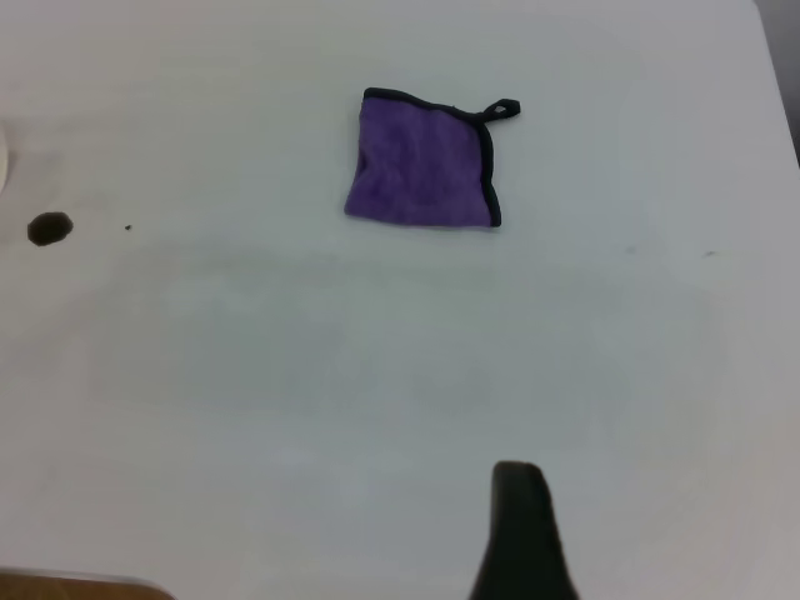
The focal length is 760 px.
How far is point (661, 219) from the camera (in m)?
0.581
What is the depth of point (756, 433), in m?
0.499
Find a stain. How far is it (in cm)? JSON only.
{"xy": [48, 228], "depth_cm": 55.6}
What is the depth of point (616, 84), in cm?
64.8
